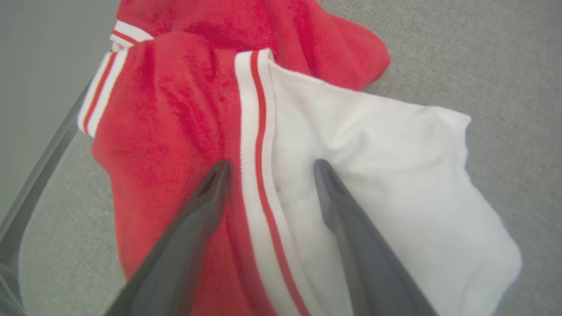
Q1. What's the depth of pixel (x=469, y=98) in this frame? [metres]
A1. ~0.142 metres.

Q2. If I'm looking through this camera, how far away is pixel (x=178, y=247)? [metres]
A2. ~0.063 metres.

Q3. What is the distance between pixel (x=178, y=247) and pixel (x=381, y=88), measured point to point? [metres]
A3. ~0.147 metres.

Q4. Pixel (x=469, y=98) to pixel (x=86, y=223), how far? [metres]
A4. ~0.282 metres.

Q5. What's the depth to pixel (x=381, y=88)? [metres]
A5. ~0.145 metres.

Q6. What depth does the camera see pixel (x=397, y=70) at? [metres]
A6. ~0.148 metres.

